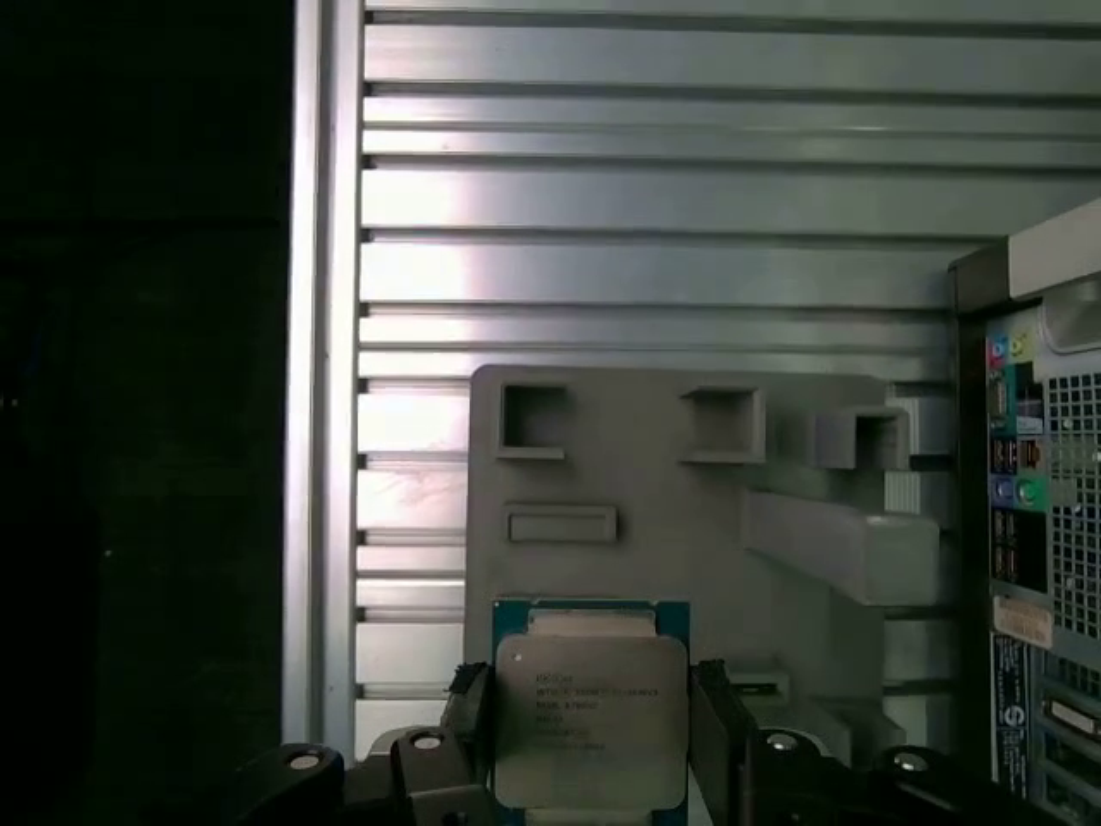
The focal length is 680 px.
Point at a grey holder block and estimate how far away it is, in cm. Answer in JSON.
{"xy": [878, 558], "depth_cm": 21.4}
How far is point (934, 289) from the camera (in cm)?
36.6
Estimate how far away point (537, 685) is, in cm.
15.0
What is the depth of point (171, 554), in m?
1.162
